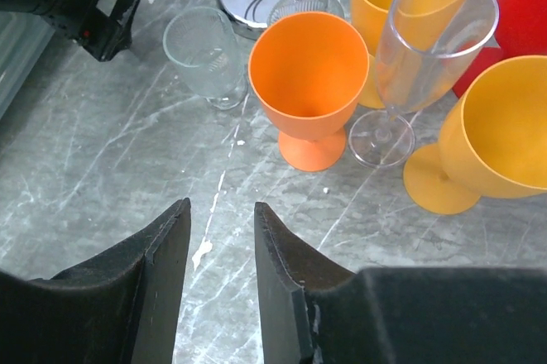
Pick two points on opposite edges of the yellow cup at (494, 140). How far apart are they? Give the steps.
Real size: about 8.1 cm
Edge pixels: (480, 74), (507, 198)
Size in pixels = sqrt((507 - 480)^2 + (198 - 74)^2) = 127 px
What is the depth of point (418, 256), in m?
0.351
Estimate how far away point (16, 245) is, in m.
0.459
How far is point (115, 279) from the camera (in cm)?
6.9
